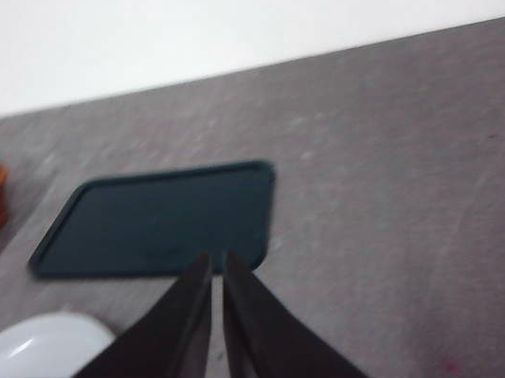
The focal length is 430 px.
[INFO] the dark tray at (155, 222) left/right from fingers: left 6.6 centimetres
[INFO] the dark tray at (155, 222) forward distance from tips along the approach axis: 31.4 centimetres
